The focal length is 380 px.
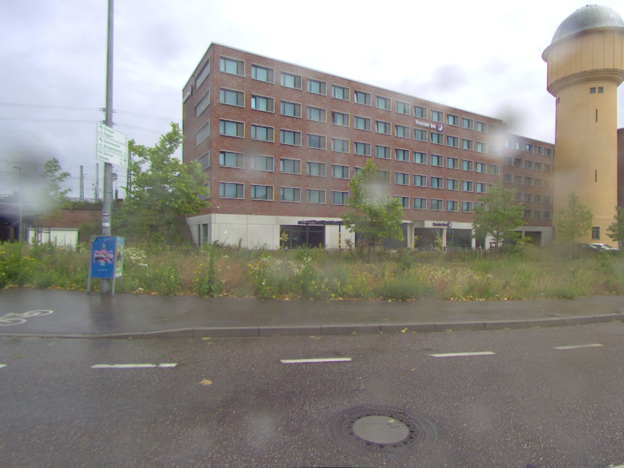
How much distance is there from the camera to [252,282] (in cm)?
924

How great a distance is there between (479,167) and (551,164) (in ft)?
48.0

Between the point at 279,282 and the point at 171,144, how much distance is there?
12105mm

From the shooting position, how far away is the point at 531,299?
9.88 meters

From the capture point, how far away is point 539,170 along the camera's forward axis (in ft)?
240

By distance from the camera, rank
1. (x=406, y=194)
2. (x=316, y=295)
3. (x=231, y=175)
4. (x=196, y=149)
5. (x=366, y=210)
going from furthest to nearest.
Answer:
(x=406, y=194), (x=196, y=149), (x=231, y=175), (x=366, y=210), (x=316, y=295)

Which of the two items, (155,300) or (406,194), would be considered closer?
(155,300)

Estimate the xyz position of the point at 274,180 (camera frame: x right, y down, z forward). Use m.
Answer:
(-3.93, -5.48, 41.60)

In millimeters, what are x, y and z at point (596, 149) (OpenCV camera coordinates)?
(43851, -12546, 56626)

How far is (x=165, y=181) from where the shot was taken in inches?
758

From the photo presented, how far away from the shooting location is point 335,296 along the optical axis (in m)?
8.69

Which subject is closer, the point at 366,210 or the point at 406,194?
the point at 366,210

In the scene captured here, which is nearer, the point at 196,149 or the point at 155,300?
the point at 155,300

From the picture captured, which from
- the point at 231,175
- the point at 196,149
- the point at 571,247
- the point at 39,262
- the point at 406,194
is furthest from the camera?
the point at 406,194

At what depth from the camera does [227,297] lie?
28.7ft

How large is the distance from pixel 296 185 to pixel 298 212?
2.92m

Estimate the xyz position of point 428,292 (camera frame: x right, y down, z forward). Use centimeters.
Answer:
(279, 134, 902)

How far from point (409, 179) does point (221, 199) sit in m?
25.6

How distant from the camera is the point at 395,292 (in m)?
8.79

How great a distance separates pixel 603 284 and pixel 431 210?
4176 cm

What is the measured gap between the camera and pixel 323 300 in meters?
8.73

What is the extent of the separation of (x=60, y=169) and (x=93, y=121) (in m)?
17.8

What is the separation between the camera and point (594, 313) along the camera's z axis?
7.81 metres
